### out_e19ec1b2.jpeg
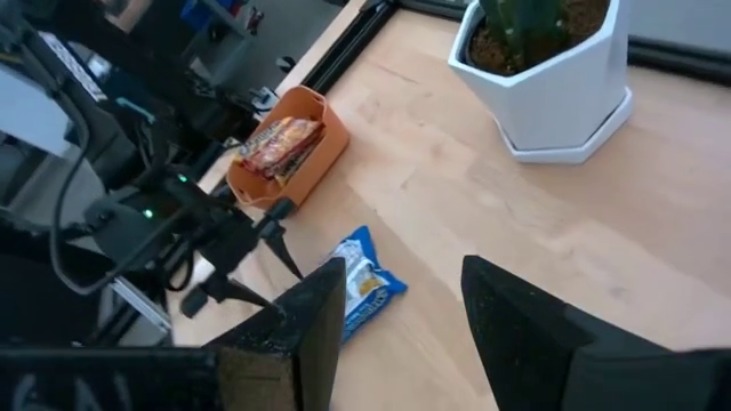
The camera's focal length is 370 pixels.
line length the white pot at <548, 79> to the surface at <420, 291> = 24.6 cm
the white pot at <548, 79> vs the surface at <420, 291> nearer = the white pot at <548, 79>
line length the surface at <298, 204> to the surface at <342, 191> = 8.3 cm
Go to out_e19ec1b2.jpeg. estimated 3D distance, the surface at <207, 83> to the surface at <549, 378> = 67.4 cm
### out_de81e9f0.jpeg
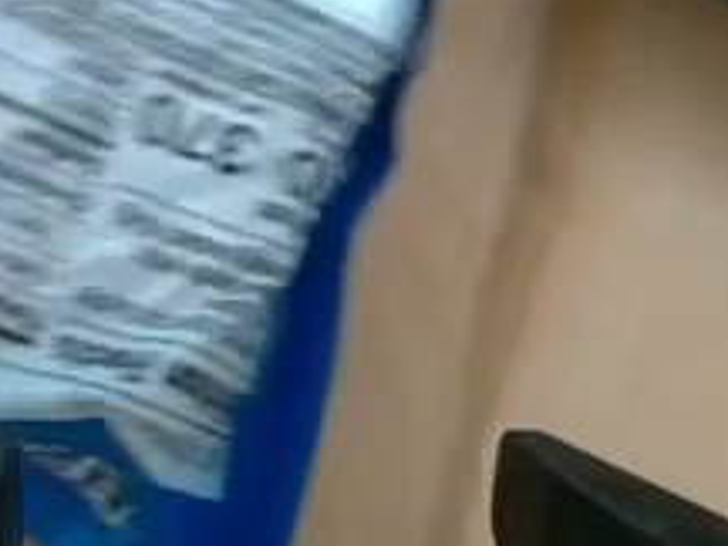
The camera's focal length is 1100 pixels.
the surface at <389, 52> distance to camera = 11.7 cm
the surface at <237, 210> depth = 10.8 cm
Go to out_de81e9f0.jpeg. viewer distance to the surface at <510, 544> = 10.7 cm
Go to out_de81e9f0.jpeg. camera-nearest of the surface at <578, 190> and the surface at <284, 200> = the surface at <284, 200>
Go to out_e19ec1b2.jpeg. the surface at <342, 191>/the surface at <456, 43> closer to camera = the surface at <456, 43>
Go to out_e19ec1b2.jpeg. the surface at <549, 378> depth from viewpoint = 6.4 cm
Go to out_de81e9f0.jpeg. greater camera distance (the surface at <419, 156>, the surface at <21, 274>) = the surface at <419, 156>
